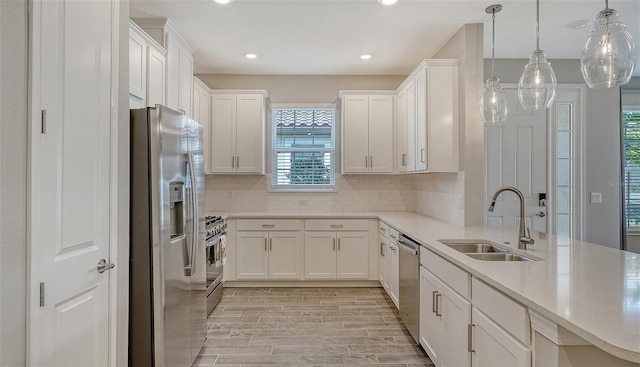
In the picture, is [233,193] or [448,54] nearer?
[448,54]

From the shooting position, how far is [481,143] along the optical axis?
318 centimetres

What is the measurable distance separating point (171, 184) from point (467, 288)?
1.85 m

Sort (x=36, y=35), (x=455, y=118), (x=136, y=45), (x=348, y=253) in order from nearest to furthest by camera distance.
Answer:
(x=36, y=35), (x=136, y=45), (x=455, y=118), (x=348, y=253)

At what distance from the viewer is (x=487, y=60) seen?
4227mm

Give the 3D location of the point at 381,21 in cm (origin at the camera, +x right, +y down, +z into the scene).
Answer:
(56, -147, 313)

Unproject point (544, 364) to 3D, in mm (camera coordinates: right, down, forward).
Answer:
(817, 659, 1254)

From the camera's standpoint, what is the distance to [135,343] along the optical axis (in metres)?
2.00

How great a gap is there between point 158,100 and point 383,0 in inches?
82.0

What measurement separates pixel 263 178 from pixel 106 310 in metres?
3.30

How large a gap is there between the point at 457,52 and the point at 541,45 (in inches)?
46.4

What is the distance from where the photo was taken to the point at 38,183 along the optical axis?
125 cm

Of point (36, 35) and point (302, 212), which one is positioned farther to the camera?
point (302, 212)

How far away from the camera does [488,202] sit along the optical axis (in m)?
4.04

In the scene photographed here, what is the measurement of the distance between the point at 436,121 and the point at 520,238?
4.82 feet

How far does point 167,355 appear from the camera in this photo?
2094mm

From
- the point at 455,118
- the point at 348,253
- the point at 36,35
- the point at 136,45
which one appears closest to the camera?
the point at 36,35

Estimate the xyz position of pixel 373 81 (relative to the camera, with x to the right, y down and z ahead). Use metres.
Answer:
(0.75, -1.43, 4.84)

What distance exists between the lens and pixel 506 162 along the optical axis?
4113mm

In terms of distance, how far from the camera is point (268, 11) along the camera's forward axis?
2965mm

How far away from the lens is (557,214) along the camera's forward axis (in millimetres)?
4156

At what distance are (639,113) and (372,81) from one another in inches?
135

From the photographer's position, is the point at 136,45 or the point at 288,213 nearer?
the point at 136,45
